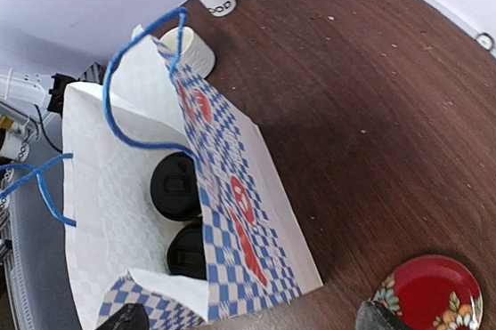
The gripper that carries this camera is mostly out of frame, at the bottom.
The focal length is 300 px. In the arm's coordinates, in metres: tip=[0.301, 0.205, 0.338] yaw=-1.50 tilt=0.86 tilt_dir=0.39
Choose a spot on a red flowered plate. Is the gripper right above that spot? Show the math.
Red flowered plate: at (433, 293)
Spot straight below the gripper: (334, 286)
Offset right in the picture ~ 0.135 m
Offset up in the picture ~ -0.025 m
Picture right, in the arm's axes = (cos(yaw), sin(yaw)) = (cos(-1.50), sin(-1.50)) = (0.071, -0.997)
Picture up, in the arm's axes = (-sin(yaw), cos(yaw)) = (0.997, 0.071)
Move = offset right * picture right + offset up * picture up = 0.135 * (0.071, -0.997) + (-0.025) * (0.997, 0.071) = (-0.015, -0.136) m
Target = tip + move = (0.301, 0.205) + (-0.015, -0.136) = (0.286, 0.069) m
Distance to move = sqrt((-0.015)**2 + (-0.136)**2) = 0.137 m
Lined up (within 0.02 m)? 0.137 >= 0.02, so no
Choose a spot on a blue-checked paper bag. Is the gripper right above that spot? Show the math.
Blue-checked paper bag: at (258, 277)
Spot straight below the gripper: (334, 286)
Offset right in the picture ~ -0.041 m
Offset up in the picture ~ 0.018 m
Picture right, in the arm's axes = (cos(yaw), sin(yaw)) = (cos(-1.50), sin(-1.50)) = (0.071, -0.997)
Picture up, in the arm's axes = (-sin(yaw), cos(yaw)) = (0.997, 0.071)
Move = offset right * picture right + offset up * picture up = -0.041 * (0.071, -0.997) + 0.018 * (0.997, 0.071) = (0.015, 0.042) m
Target = tip + move = (0.301, 0.205) + (0.015, 0.042) = (0.316, 0.247) m
Distance to move = sqrt(0.015**2 + 0.042**2) = 0.045 m
Lined up (within 0.02 m)? 0.045 >= 0.02, so no
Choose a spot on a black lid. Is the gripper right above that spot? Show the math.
Black lid: at (174, 189)
Spot straight below the gripper: (334, 286)
Offset right in the picture ~ -0.173 m
Offset up in the picture ~ 0.126 m
Picture right, in the arm's axes = (cos(yaw), sin(yaw)) = (cos(-1.50), sin(-1.50)) = (0.071, -0.997)
Picture up, in the arm's axes = (-sin(yaw), cos(yaw)) = (0.997, 0.071)
Move = offset right * picture right + offset up * picture up = -0.173 * (0.071, -0.997) + 0.126 * (0.997, 0.071) = (0.113, 0.181) m
Target = tip + move = (0.301, 0.205) + (0.113, 0.181) = (0.414, 0.386) m
Distance to move = sqrt(0.113**2 + 0.181**2) = 0.213 m
Lined up (within 0.02 m)? 0.213 >= 0.02, so no
